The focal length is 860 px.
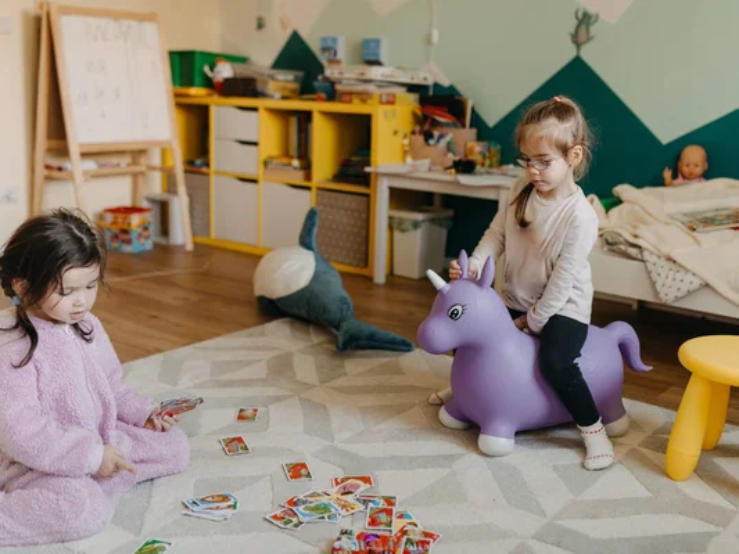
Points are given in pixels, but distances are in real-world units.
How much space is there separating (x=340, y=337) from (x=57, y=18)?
7.28 ft

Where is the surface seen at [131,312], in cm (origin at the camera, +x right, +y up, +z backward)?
(-91, -13, -326)

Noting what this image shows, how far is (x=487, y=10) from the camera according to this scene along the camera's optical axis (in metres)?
3.90

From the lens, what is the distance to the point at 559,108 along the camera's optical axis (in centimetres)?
213

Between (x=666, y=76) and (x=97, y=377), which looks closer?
(x=97, y=377)

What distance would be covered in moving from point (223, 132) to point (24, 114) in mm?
975

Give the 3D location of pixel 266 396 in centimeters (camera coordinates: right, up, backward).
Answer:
(-30, -35, -248)

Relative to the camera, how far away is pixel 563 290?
2152 mm

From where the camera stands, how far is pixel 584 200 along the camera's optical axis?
2.22 meters

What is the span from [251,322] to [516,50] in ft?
5.66

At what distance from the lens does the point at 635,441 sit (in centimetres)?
227

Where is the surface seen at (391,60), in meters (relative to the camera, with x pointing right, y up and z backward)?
(0.11, 1.07, -4.26)

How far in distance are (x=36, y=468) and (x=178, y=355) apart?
1109mm

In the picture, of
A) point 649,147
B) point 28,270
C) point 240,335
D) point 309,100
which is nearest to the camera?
point 28,270

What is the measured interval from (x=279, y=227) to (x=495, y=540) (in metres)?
2.80

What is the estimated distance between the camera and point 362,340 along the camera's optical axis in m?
2.86

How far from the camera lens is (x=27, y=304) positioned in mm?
1709

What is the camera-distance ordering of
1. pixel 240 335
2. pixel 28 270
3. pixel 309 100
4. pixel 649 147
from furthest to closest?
pixel 309 100
pixel 649 147
pixel 240 335
pixel 28 270

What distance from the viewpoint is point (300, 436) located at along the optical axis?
7.26ft

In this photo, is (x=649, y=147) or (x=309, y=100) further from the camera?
(x=309, y=100)

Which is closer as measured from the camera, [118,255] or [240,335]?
[240,335]

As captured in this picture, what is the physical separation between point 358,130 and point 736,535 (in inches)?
116

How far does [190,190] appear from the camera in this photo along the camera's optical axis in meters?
4.71
